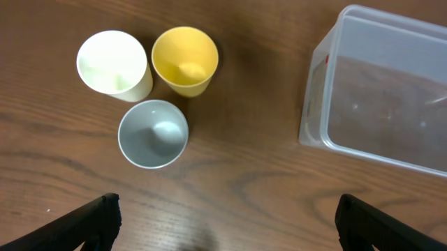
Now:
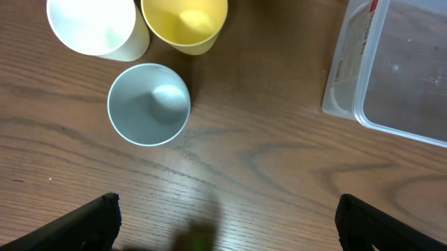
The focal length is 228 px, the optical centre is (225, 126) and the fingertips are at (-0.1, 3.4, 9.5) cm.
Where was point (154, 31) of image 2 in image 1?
[160, 74]
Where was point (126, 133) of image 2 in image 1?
[132, 158]
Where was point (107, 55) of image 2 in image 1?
[118, 95]
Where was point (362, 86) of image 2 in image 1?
[325, 116]
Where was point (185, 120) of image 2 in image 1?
[181, 150]
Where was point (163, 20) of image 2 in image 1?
[167, 68]
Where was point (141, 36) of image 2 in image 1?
[147, 81]
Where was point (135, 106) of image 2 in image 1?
[138, 138]
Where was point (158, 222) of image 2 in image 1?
out of view
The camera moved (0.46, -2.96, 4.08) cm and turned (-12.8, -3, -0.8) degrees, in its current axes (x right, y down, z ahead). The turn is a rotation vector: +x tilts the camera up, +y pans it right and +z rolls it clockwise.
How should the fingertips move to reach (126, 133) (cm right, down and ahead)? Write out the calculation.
In image 1: (132, 158)
Lens distortion: small
Without the rotation = (132, 158) rotated by (12.8, 3, 0.8) degrees = (146, 105)
Shift in y = 105 − 133 = -28 px
Pixels from centre = 105 − 126 = -21 px
Depth = (focal length × move down − pixels from centre × move ahead) / shift = (228 × (-2.96) − (-21) × 4.08) / (-28) = (-674.88 − (-85.68)) / (-28) = -589.2 / (-28) = 21.0 cm
Right of the camera = (x − centre x) × depth / focal length = (126 − 225) × 21.0 / 228 = -9.1 cm
Down from the camera = (y − centre y) × depth / focal length = (133 − 126) × 21.0 / 228 = 0.6 cm
Offset = (right, down, depth) − fingertips = (-9.1, 0.6, 21.0) − (-0.1, 3.4, 9.5) = (-9.0, -2.8, 11.5) cm
Between the fingers? no
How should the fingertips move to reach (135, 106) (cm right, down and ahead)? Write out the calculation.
In image 1: (138, 138)
Lens distortion: small
Without the rotation = (138, 138) rotated by (12.8, 3, 0.8) degrees = (151, 86)
Shift in y = 86 − 106 = -20 px
Pixels from centre = 86 − 126 = -40 px
Depth = (focal length × move down − pixels from centre × move ahead) / shift = (228 × (-2.96) − (-40) × 4.08) / (-20) = (-674.88 − (-163.2)) / (-20) = -511.68 / (-20) = 25.6 cm
Right of the camera = (x − centre x) × depth / focal length = (135 − 225) × 25.6 / 228 = -10.1 cm
Down from the camera = (y − centre y) × depth / focal length = (106 − 126) × 25.6 / 228 = -2.2 cm
Offset = (right, down, depth) − fingertips = (-10.1, -2.2, 25.6) − (-0.1, 3.4, 9.5) = (-10.0, -5.6, 16.1) cm
Between the fingers? no
